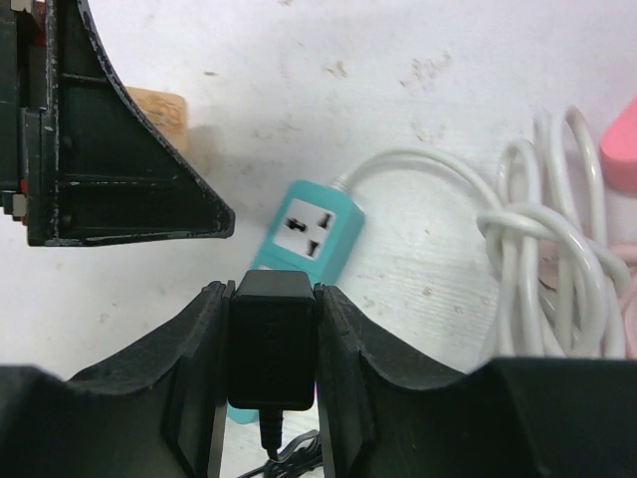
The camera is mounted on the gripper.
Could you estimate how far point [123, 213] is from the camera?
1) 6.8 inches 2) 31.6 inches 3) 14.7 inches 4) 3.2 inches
1)
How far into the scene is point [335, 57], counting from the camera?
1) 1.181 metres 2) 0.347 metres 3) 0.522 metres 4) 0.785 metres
2)
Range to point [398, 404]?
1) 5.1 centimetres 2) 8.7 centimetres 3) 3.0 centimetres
1)
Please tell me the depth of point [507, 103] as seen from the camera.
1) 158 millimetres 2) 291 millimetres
2)
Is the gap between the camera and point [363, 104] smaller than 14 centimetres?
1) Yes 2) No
2)
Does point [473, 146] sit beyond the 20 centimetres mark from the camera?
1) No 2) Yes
2)
